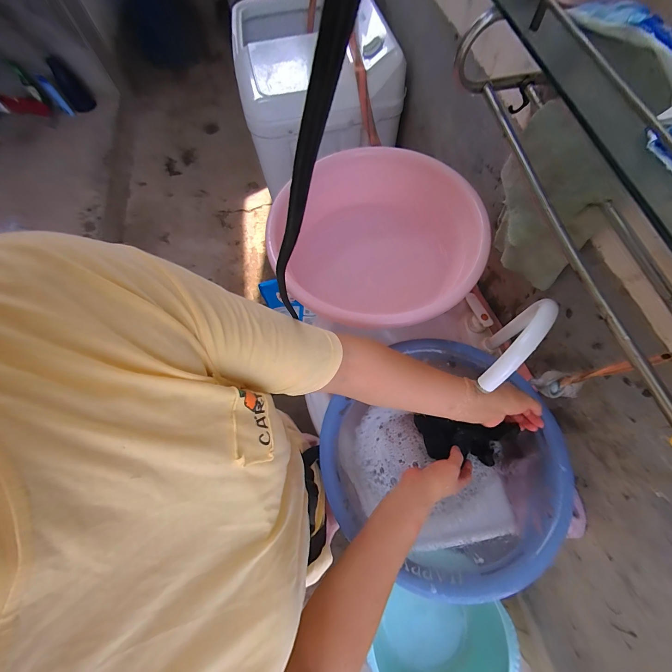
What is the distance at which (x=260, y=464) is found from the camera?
0.779ft

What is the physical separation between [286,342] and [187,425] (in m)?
0.107

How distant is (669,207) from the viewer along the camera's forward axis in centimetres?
21.3

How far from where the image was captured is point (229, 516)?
0.708 ft

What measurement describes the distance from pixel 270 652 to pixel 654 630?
560mm

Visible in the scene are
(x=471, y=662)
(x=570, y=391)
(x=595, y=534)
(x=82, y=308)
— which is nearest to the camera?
(x=82, y=308)

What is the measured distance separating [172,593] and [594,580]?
0.668 m

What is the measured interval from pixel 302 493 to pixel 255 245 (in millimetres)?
1576

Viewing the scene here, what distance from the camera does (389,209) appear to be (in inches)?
26.85

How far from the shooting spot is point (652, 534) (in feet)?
1.275

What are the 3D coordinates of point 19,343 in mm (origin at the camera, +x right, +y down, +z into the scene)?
(-149, 4, 141)

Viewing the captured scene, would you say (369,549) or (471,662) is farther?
(471,662)

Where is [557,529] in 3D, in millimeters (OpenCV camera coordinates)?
(290, 253, 392)

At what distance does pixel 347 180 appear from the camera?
2.167 feet

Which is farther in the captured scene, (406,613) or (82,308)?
(406,613)

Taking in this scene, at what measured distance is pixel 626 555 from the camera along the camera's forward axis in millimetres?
431

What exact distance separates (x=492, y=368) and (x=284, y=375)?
25.6cm

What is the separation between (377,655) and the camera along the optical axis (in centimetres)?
82.8

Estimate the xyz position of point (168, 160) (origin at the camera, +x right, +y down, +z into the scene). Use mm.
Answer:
(-1128, -1184, 2028)

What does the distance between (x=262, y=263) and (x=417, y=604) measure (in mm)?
1572

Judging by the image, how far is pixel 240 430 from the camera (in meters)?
0.229

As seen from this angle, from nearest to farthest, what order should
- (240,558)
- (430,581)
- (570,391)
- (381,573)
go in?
(240,558), (381,573), (430,581), (570,391)
